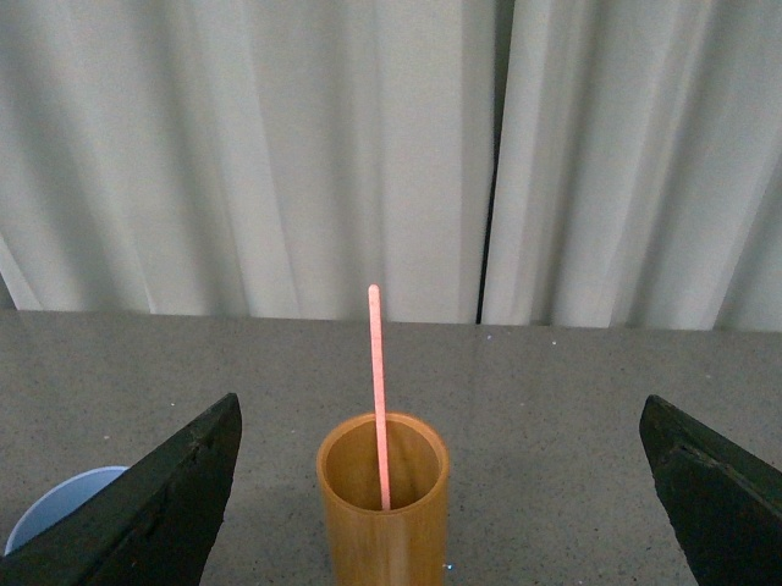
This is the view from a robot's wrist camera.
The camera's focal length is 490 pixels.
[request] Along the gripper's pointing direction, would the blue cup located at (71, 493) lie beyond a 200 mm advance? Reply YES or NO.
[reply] NO
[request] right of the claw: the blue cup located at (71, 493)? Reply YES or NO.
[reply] NO
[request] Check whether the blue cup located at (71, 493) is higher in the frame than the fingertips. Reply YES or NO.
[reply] NO
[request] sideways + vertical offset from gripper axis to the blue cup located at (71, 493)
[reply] left by 204 mm, down by 180 mm
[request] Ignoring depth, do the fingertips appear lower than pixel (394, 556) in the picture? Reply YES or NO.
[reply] NO
